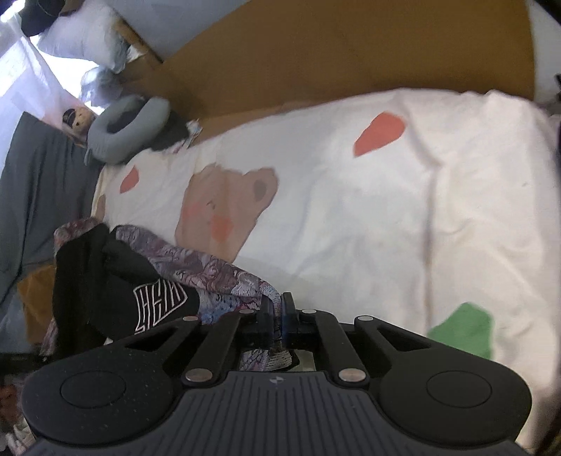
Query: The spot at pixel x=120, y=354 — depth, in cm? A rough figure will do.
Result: 6
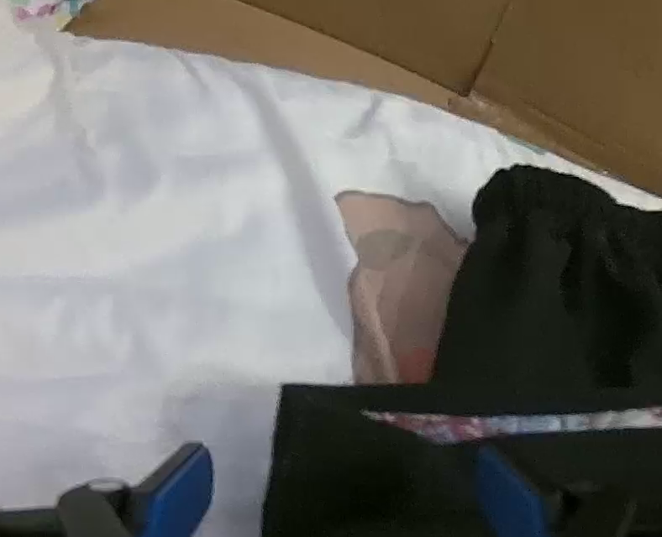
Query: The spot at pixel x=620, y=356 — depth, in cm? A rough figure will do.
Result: 24
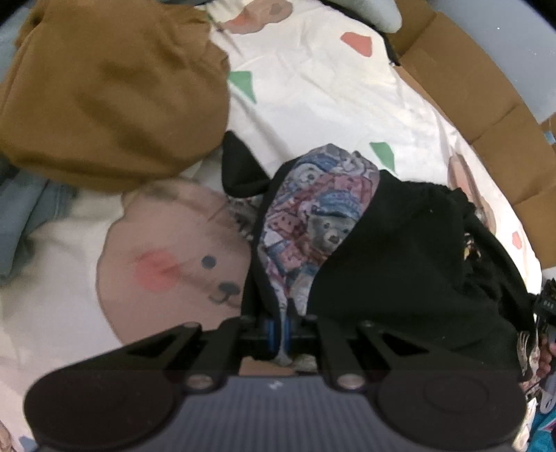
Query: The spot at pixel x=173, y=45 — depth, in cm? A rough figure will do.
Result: 16
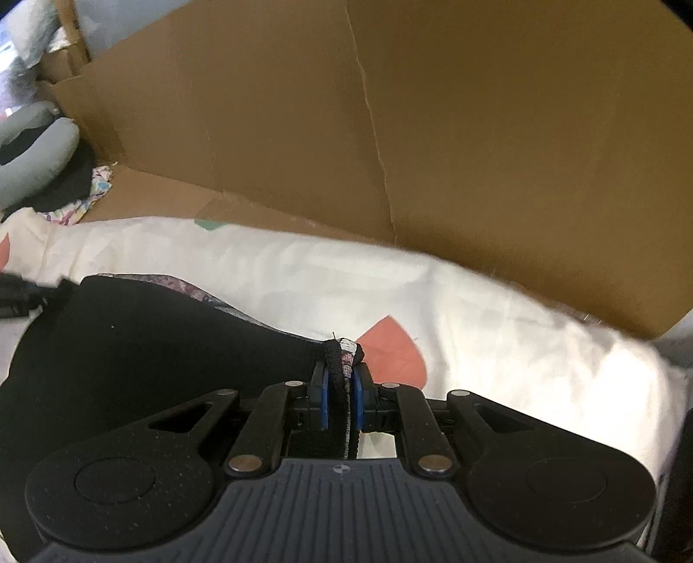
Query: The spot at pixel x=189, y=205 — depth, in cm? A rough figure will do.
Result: 34
